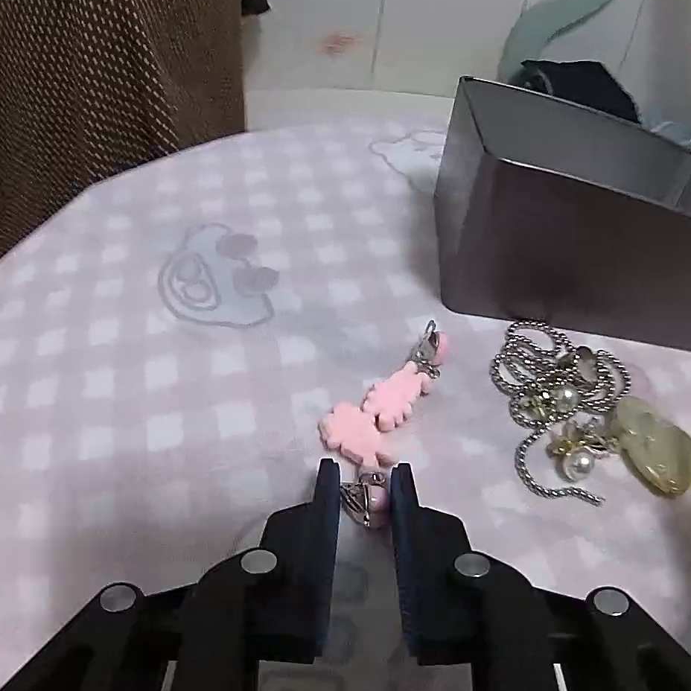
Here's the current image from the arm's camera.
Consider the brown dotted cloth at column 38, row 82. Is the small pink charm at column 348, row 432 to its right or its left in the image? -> right
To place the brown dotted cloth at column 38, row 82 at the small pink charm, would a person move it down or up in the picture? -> down
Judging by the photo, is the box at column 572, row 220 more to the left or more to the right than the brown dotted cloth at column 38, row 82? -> right
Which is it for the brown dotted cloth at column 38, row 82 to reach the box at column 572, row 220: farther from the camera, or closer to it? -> closer
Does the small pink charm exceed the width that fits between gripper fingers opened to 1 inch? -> No
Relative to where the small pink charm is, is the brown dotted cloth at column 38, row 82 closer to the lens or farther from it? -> farther
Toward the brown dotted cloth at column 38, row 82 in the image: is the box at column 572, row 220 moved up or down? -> up
